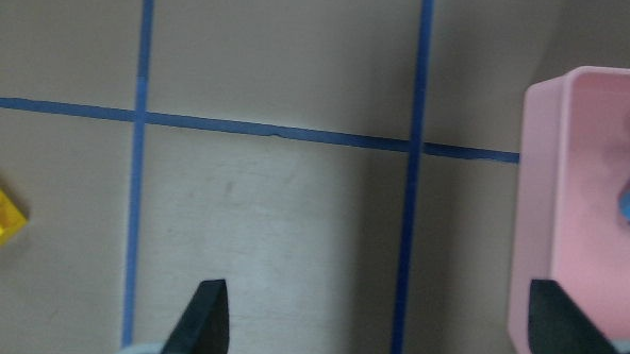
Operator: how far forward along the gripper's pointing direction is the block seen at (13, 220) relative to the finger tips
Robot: 26.1 centimeters
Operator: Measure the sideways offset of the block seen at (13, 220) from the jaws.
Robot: 30.3 centimeters left
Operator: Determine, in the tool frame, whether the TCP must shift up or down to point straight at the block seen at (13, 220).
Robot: down
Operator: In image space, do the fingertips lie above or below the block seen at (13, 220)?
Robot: below
